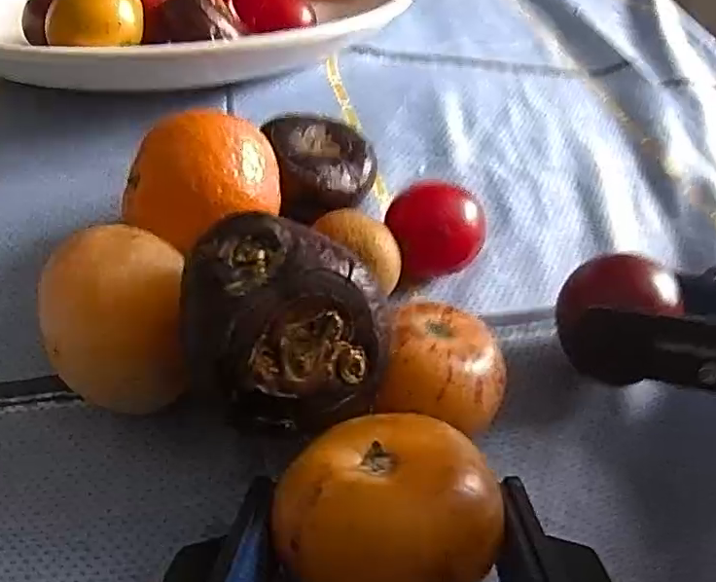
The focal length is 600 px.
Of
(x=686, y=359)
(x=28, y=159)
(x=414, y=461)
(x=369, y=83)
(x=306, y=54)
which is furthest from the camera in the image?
(x=369, y=83)

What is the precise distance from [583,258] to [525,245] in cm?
2.4

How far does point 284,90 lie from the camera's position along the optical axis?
0.813 ft

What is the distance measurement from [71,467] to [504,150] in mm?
209

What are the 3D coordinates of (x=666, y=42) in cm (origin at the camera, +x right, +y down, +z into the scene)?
(23.1, -19.6, 38.6)

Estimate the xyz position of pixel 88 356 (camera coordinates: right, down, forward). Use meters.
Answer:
(-0.059, 0.013, 0.120)

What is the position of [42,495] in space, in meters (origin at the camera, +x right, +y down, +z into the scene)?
(-0.076, 0.047, 0.123)

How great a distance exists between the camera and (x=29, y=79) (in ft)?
0.640

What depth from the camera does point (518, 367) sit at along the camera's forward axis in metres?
0.176

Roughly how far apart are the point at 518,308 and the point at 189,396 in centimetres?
10.8

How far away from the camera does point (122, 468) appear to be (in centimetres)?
13.2

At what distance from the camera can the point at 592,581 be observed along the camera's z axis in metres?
0.079

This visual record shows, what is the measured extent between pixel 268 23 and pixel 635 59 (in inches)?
9.22

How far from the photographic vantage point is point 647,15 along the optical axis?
41.9cm

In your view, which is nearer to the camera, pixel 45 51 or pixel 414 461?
pixel 414 461

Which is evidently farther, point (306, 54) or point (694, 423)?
point (306, 54)

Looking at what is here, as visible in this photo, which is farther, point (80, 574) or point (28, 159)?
point (28, 159)

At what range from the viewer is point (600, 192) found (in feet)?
0.816

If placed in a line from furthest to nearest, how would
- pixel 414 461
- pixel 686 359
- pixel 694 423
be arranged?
pixel 694 423
pixel 686 359
pixel 414 461

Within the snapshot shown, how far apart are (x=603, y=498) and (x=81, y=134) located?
0.720 feet

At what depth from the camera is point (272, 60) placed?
21.8 cm

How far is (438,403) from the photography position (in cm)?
13.0

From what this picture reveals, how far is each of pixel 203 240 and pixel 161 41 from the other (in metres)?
0.134
